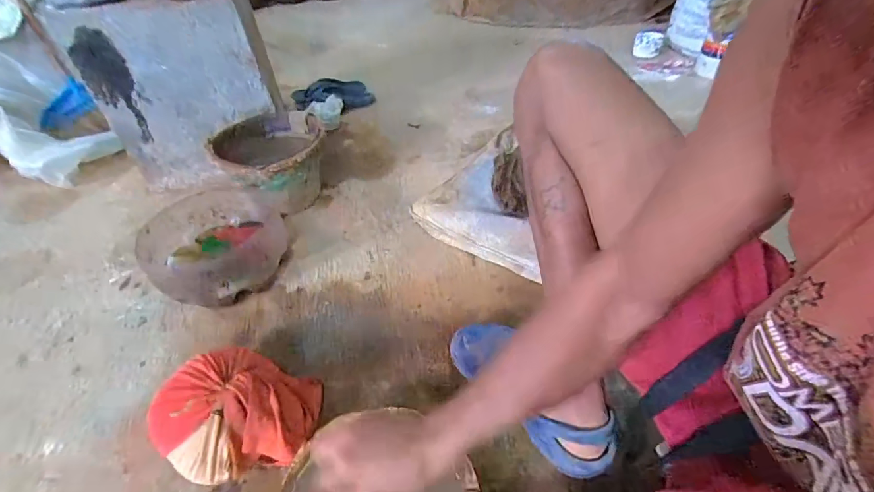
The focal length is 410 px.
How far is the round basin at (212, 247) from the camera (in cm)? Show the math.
Edges: (135, 244), (289, 244)
Physical size ≈ 30.2 cm
Size in the image = 289 - 135 = 154 px
Distance = focal length × physical size / size in the image = 410 × 30.2 / 154 = 80.4 cm
